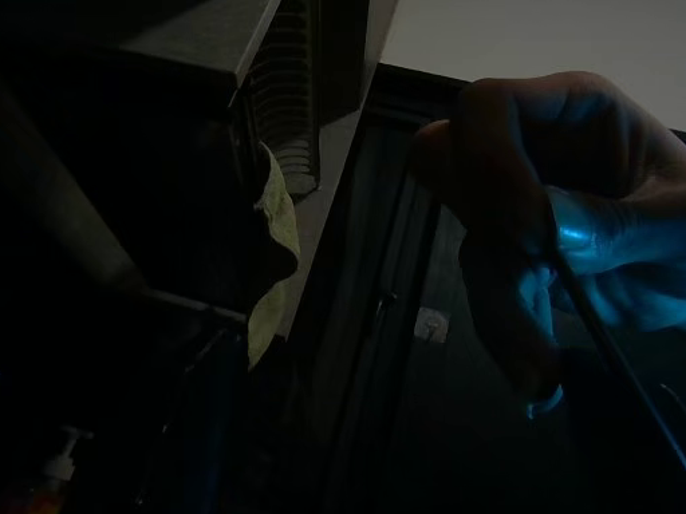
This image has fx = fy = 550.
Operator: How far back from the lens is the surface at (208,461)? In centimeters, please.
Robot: I'd estimate 8.6 cm.
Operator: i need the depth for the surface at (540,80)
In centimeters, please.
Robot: It's roughly 16.3 cm from the lens.
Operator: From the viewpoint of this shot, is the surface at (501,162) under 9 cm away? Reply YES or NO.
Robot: NO
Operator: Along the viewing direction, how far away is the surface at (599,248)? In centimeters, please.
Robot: Somewhere near 14.5 cm.
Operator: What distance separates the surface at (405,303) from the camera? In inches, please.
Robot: It's roughly 31.8 in from the lens.
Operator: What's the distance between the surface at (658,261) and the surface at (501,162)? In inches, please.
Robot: It's about 2.4 in.
